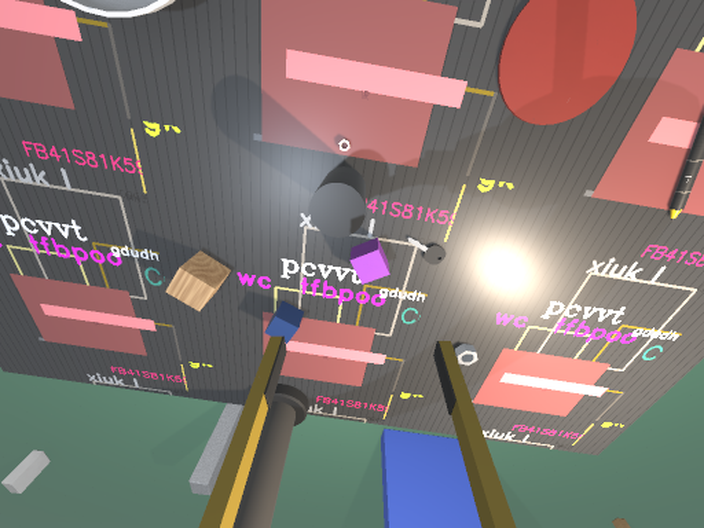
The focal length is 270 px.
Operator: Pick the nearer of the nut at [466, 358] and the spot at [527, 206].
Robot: the spot at [527, 206]
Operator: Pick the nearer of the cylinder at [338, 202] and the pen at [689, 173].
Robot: the cylinder
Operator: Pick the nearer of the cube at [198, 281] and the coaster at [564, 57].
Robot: the coaster
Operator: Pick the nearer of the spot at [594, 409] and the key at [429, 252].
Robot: the key at [429, 252]
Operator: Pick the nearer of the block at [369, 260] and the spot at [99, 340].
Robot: the block at [369, 260]
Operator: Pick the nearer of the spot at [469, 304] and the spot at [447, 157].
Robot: the spot at [447, 157]
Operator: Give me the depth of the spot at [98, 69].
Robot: around 249 millimeters
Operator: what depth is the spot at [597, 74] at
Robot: around 230 millimeters
